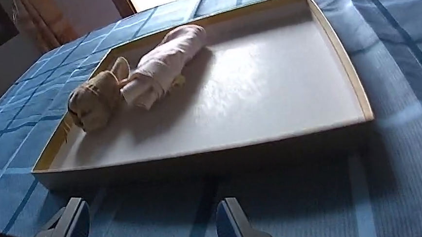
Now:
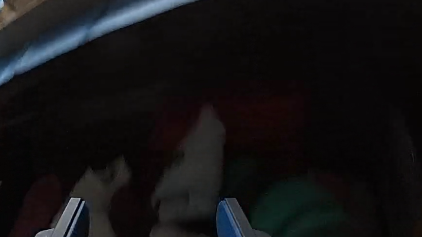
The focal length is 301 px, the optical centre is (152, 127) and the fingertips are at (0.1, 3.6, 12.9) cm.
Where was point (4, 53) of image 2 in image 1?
[72, 187]
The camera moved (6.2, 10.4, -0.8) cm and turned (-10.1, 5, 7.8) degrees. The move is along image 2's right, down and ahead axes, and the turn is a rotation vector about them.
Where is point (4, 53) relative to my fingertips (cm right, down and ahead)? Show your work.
Match in image 1: (72, 187)
Lens distortion: too large to triangulate
Depth by eye ≈ 29.2 cm
Right of the camera ≈ -16.1 cm
Down from the camera ≈ -8.1 cm
Offset = (right, down, depth) − fingertips = (-16.1, -8.1, 29.2) − (0.1, 3.6, 12.9) = (-16.2, -11.7, 16.3) cm
Between the fingers? no
